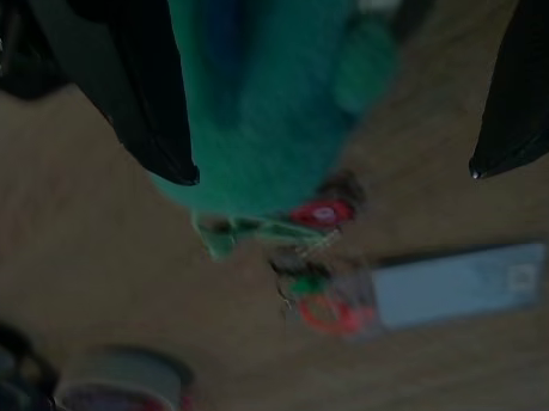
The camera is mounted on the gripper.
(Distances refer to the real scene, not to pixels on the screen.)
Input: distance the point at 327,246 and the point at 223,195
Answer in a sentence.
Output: As the crow flies, the point at 327,246 to the point at 223,195 is 87 millimetres.
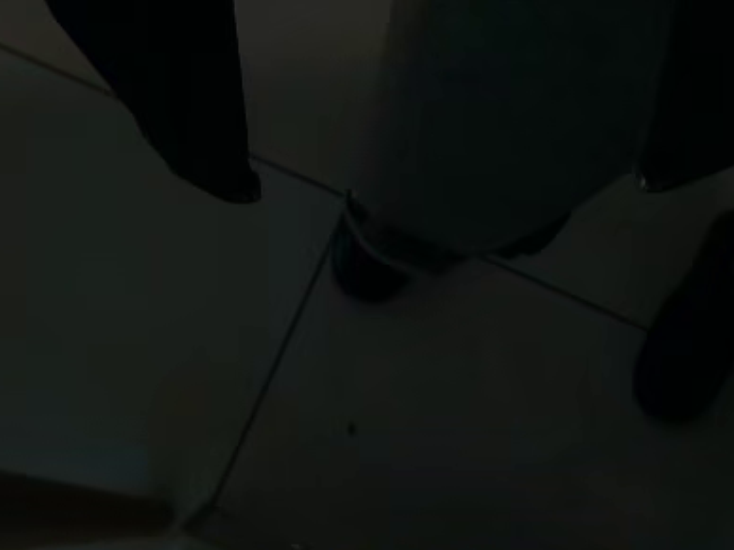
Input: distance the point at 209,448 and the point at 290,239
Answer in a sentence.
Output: As the crow flies, the point at 209,448 to the point at 290,239 is 163 millimetres.
